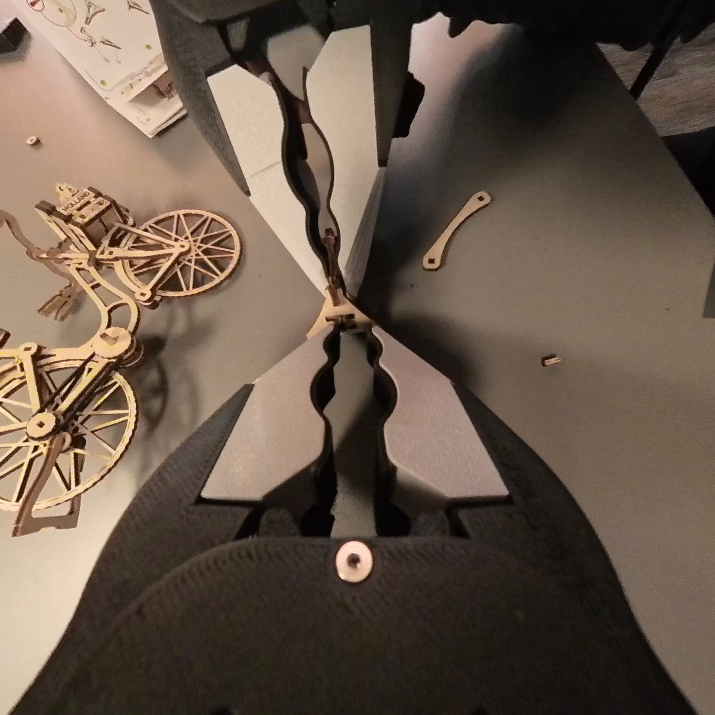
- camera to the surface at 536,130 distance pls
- 179 mm.
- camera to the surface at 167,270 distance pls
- 172 mm.
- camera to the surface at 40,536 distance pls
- 153 mm.
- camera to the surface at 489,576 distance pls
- 49 mm.
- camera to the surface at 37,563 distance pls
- 149 mm.
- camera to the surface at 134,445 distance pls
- 160 mm.
